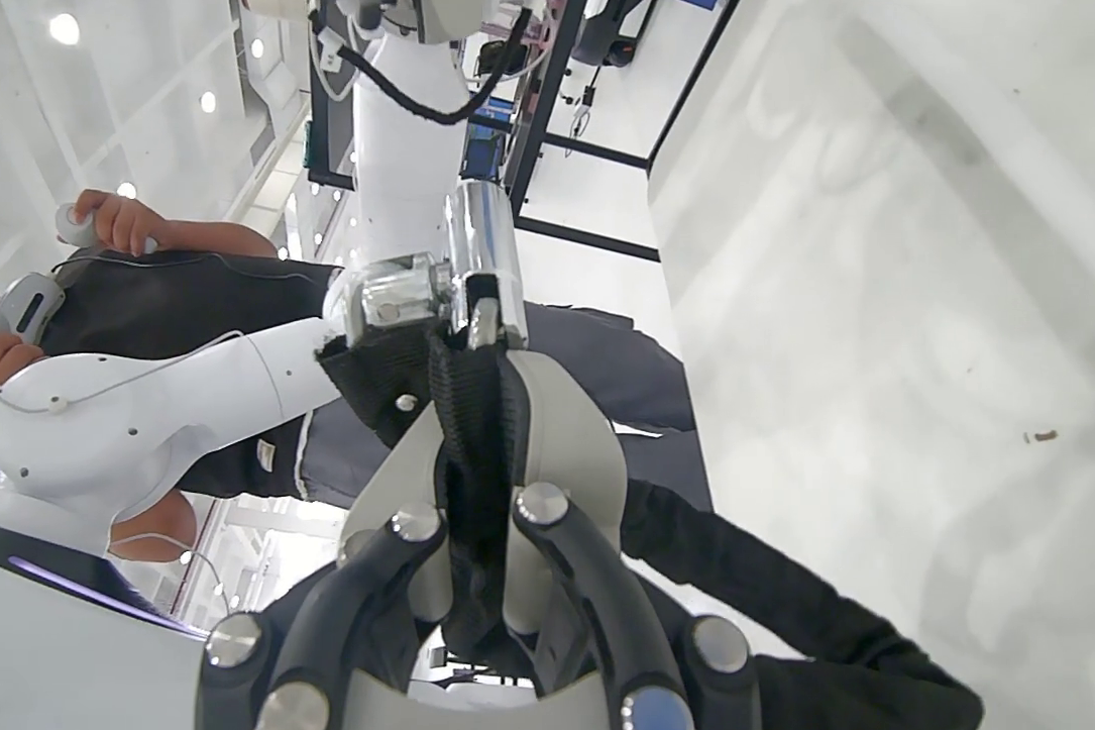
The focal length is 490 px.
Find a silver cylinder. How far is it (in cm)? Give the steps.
Position in the image: (479, 217)
Edges: (451, 266), (518, 262)
Size in the image = √((518 - 451)² + (266 - 262)²) = 67 px
Physical size ≈ 1.7 cm
Depth = focal length · physical size / size in the image = 490 · 1.7 / 67 = 12.4 cm
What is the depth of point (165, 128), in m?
4.032
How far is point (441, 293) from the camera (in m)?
0.117
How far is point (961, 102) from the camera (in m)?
0.189
